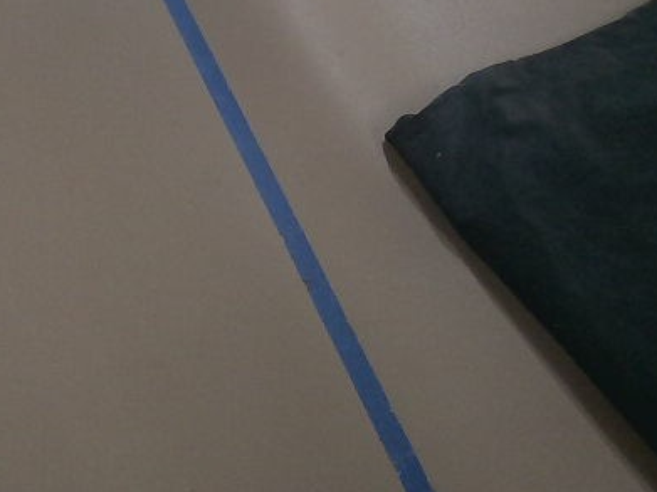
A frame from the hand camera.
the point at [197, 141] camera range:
36.7 cm
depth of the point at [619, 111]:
37.6 cm
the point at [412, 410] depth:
31.9 cm
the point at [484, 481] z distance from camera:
30.9 cm
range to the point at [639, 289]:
34.1 cm
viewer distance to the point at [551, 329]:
33.5 cm
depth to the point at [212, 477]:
30.4 cm
